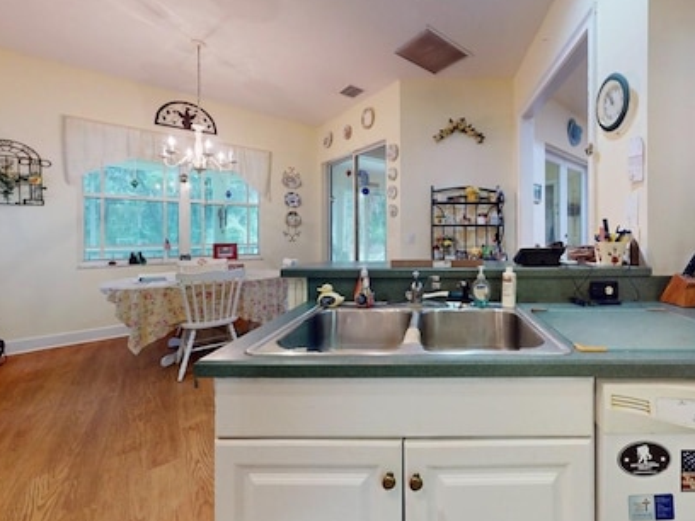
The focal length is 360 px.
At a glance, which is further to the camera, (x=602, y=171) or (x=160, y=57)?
(x=160, y=57)

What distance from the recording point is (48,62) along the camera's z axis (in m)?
3.87

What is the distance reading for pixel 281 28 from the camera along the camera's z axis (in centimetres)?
281

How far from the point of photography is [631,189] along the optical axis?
1.38 m

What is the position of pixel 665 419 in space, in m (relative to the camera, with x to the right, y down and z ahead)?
(0.71, 0.35, 0.73)

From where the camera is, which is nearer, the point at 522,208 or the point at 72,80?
the point at 522,208

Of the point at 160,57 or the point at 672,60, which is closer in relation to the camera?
the point at 672,60

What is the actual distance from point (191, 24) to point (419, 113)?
2091 mm

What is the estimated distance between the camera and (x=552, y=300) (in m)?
1.39

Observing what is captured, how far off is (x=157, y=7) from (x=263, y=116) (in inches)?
91.0

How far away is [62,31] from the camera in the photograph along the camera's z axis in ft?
10.7

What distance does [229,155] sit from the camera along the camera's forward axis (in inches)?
188

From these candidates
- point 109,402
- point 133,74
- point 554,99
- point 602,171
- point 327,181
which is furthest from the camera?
point 327,181

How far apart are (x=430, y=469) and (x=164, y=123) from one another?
4.32 m

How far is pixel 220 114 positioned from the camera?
4.76 m

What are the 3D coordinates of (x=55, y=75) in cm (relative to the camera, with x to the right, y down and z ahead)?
(-281, -188, 392)

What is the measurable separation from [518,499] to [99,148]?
4798 millimetres

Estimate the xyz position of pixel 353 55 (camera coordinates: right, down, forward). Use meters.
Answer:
(0.10, -1.87, 3.12)

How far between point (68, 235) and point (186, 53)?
2251 mm

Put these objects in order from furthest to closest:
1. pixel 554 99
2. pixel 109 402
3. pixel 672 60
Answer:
pixel 554 99 > pixel 109 402 > pixel 672 60

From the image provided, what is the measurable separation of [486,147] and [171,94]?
3.70 metres

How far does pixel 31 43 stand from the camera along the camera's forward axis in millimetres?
3539

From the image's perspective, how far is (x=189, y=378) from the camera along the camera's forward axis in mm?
3149
